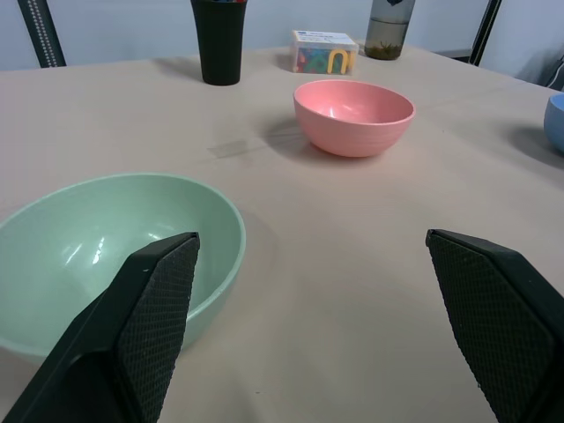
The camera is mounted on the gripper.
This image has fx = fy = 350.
For this image, determine the depth of the point at (186, 272). (in meters)
Answer: Approximately 0.091 m.
How far from the camera would you say the point at (354, 118) is? (in meters)
Answer: 0.441 m from the camera.
Which one's further back, the point at (114, 190) or the point at (517, 172)?
Answer: It would be the point at (517, 172).
Okay, how far behind the point at (319, 262) does the point at (196, 85) sit? (in meters)
Answer: 0.302 m.
